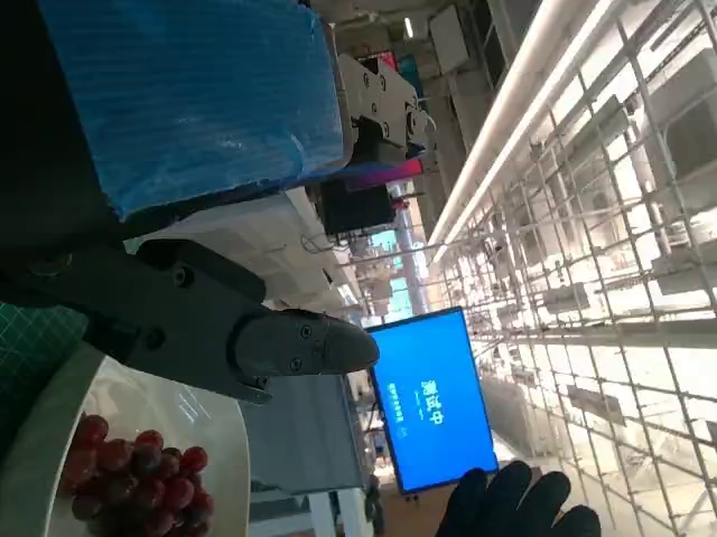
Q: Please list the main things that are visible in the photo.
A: Gripper, grapes, white bowl, screen, wire mesh, dark fingertips
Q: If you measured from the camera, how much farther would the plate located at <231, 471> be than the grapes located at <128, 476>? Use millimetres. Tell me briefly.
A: Roughly 160 mm farther from the camera.
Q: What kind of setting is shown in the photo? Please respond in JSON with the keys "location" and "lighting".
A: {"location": "indoor workspace", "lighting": "bright artificial light"}
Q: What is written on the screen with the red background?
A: The screen's background is blue rather than red, and it shows white Chinese characters.
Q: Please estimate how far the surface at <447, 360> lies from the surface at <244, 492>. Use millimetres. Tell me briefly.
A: Close to 1074 mm.
